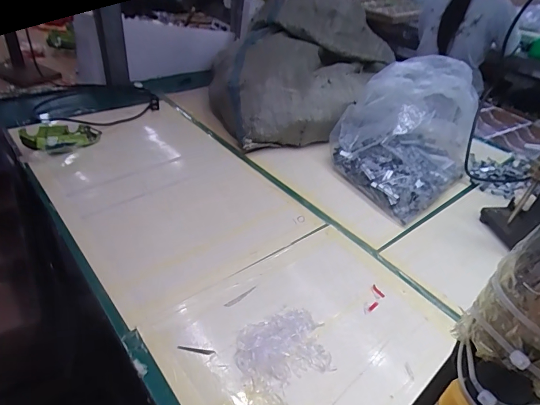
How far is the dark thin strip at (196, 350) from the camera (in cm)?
39.5
